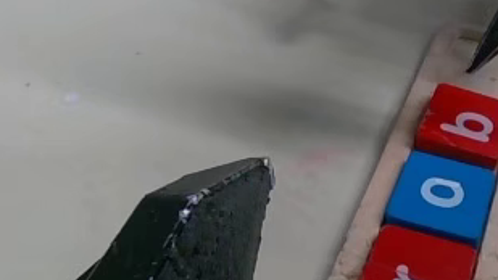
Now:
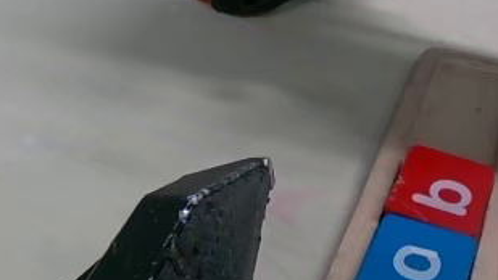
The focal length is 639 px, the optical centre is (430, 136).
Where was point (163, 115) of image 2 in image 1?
[197, 76]
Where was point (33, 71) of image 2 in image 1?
[73, 34]
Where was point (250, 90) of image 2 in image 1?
[278, 57]
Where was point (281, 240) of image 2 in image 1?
[308, 192]
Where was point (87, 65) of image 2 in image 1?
[124, 29]
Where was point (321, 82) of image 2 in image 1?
[345, 51]
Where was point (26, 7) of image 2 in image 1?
out of view
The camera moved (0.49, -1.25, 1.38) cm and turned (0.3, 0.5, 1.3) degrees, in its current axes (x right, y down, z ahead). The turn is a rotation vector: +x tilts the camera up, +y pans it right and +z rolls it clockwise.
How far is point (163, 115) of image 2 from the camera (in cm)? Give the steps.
Same point in image 1: (197, 76)
Lens distortion: small
With the camera's turn undone = (197, 76) rotated by (-0.3, -0.5, -1.3) degrees = (190, 85)
Parallax in y = 85 - 115 = -30 px
Pixels from centre = 85 - 136 = -51 px
Depth = (focal length * move down - pixels from centre * move ahead) / parallax = (639 * (-1.25) - (-51) * 1.38) / (-30) = (-798.75 - (-70.38)) / (-30) = -728.37 / (-30) = 24.3 cm
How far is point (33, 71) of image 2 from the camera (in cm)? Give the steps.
Same point in image 1: (73, 34)
Lens distortion: too large to triangulate
Estimated depth ≈ 25.1 cm
